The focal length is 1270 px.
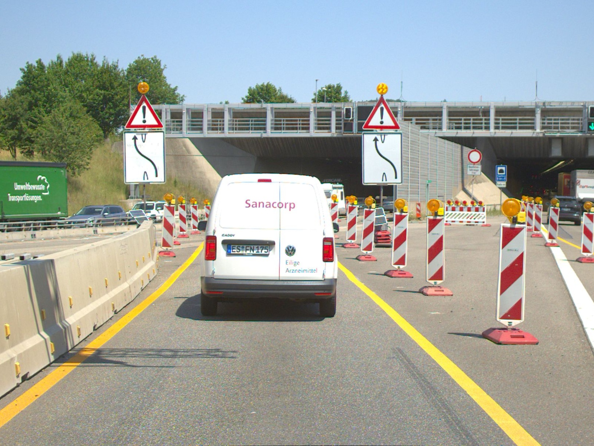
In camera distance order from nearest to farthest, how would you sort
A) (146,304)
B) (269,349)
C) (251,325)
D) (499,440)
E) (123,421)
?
(499,440) < (123,421) < (269,349) < (251,325) < (146,304)

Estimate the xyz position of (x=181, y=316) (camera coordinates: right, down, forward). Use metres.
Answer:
(-1.46, 1.17, 16.06)

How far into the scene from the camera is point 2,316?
9.64 meters

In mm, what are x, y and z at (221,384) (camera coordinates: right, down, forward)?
(-613, 1296, 10309)

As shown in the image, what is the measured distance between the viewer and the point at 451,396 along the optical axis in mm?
9780

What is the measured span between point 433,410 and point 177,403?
6.21 ft

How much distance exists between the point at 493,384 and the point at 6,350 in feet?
12.9

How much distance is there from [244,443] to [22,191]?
6480 cm

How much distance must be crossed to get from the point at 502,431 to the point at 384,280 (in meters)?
15.3

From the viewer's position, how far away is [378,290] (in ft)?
68.3

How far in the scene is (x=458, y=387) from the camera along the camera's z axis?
10.3 metres

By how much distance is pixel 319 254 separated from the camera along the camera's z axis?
50.4 ft

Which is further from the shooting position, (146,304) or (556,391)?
(146,304)

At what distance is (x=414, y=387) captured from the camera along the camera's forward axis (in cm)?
1029

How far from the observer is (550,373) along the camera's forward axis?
36.8 feet

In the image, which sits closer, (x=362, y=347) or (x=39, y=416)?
(x=39, y=416)

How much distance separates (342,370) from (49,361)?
2.54 meters

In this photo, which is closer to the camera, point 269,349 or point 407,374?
point 407,374

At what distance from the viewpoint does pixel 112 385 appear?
10388 mm

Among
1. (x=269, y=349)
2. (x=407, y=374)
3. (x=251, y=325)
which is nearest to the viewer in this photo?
(x=407, y=374)

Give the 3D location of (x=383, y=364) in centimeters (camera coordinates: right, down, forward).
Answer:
(81, 131, 1182)

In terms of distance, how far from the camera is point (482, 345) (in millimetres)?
13478

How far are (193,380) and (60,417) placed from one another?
2019 millimetres
